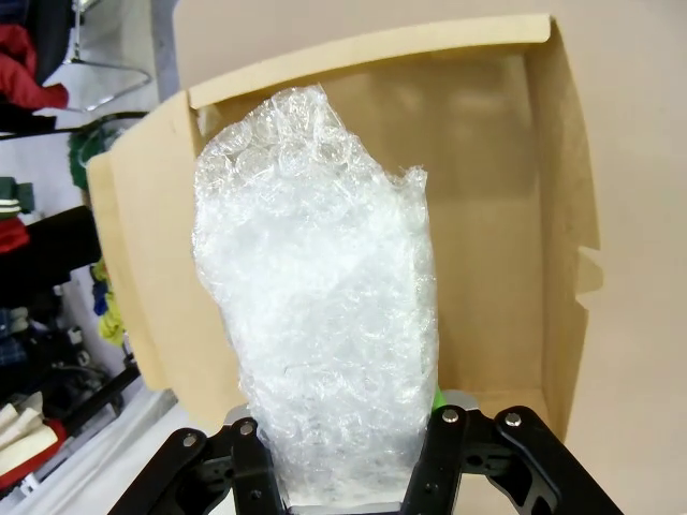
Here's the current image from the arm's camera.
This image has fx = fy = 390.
Measured from the camera, point 216,347 is 9.1 inches away.
From the lens, point 275,220 is about 3.4 inches away.
The distance from the camera to point 351,226 is 3.5 inches.
Comparing point 271,91 with point 296,451, the object at greater depth is point 271,91.
Point 384,386 and point 312,16 differ in depth, and the closer of them is point 384,386.
The distance of point 271,91 from point 296,451 is about 6.4 inches.
In the real scene, point 384,386 and point 275,220 are separated by 2.0 inches, point to point.
